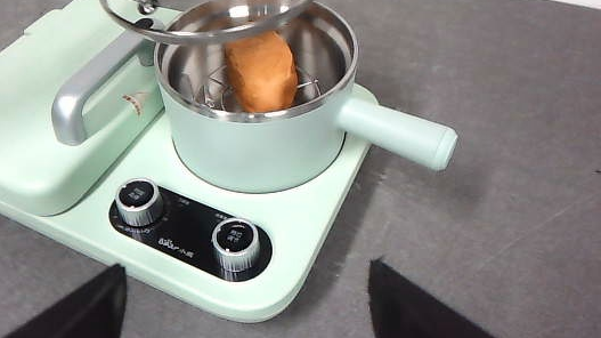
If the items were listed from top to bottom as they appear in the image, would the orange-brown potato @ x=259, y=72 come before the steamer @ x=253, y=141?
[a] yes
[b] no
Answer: [a] yes
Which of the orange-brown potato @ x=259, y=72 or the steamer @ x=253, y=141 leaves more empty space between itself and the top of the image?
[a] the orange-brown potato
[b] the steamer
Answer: [b] the steamer
